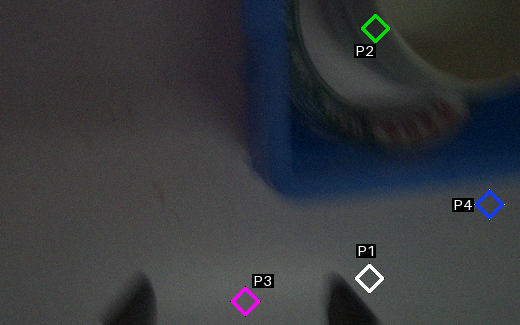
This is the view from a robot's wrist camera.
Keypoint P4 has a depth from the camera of thirty-one centimetres.
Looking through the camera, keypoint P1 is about twenty-eight centimetres away.
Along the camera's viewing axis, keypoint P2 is fifteen centimetres out.
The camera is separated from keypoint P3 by twenty-four centimetres.
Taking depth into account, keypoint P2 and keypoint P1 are twenty-one centimetres apart.
